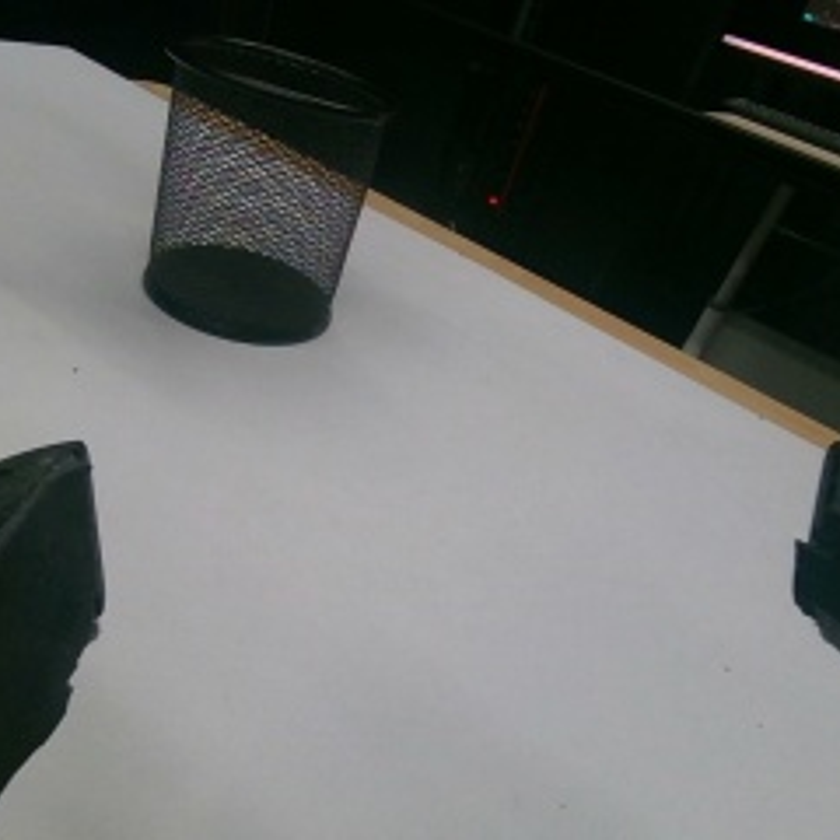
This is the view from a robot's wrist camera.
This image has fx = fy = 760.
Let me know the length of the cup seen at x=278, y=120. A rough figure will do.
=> 0.12 m
